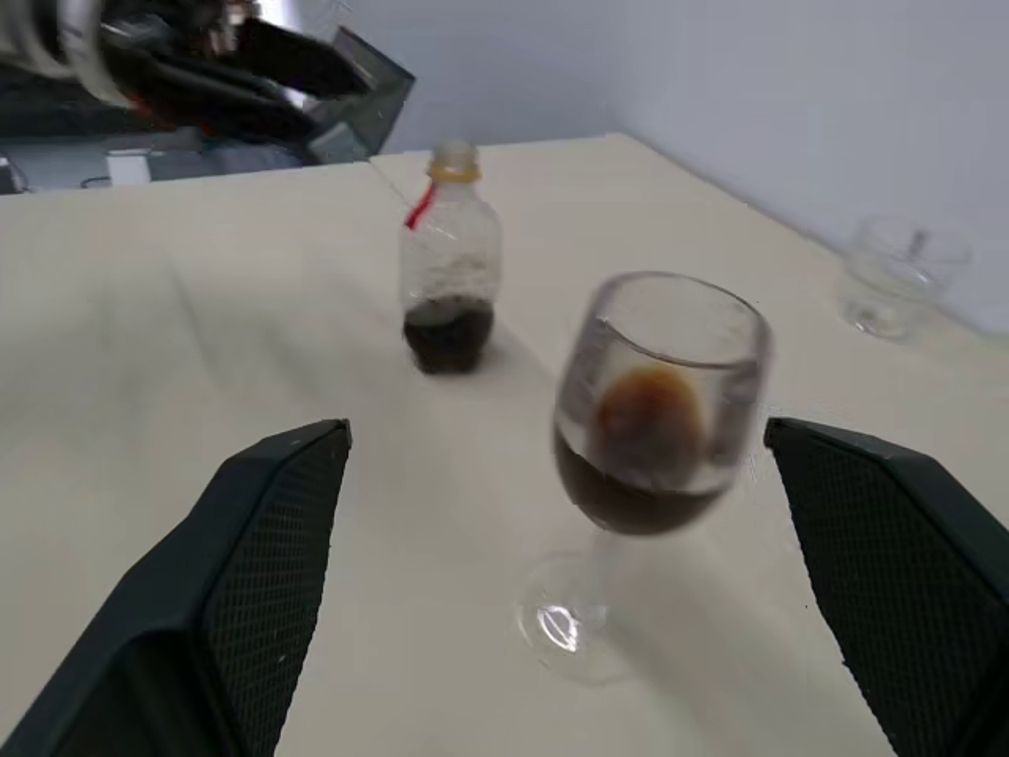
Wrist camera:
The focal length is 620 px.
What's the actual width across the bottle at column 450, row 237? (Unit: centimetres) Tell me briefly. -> About 6.6 centimeters across.
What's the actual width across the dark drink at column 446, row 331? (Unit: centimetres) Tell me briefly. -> About 6.0 centimeters across.
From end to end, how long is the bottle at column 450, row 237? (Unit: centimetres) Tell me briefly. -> Somewhere around 15.8 centimeters.
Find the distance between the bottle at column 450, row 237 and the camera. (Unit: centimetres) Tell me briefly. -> Depth: 39.4 centimeters.
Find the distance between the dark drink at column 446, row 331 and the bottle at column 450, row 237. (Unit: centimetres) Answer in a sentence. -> My estimate is 6.6 centimeters.
